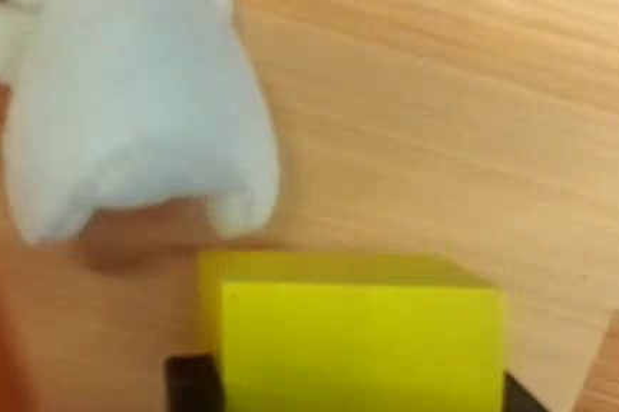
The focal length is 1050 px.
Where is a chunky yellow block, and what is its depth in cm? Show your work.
Pixel: (351, 335)
Edges: (227, 400), (501, 408)
Span in pixels = sqrt((501 - 227)**2 + (408 - 400)**2) = 274 px
Physical span ~ 3.9 cm
Distance = focal length * physical span / span in pixels = 1050 * 3.9 / 274 = 14.9 cm
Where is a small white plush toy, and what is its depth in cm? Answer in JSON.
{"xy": [103, 39], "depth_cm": 14.9}
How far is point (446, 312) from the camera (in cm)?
15.0
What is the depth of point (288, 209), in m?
0.191
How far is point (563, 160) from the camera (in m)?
0.185
